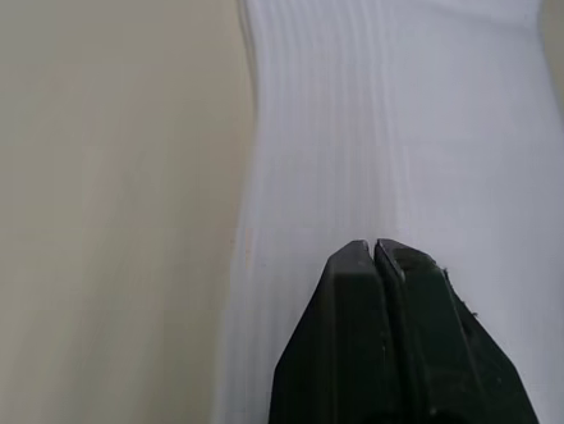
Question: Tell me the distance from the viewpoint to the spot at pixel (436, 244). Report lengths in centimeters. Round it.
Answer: About 11 centimeters.

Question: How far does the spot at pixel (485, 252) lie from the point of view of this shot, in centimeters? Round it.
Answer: About 11 centimeters.

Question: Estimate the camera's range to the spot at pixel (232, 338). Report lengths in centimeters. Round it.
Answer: About 11 centimeters.

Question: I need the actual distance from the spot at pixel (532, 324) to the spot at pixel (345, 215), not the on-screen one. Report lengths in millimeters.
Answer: About 45 millimeters.

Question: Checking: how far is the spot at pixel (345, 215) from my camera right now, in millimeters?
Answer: About 113 millimeters.

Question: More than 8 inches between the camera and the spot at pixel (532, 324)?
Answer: No.

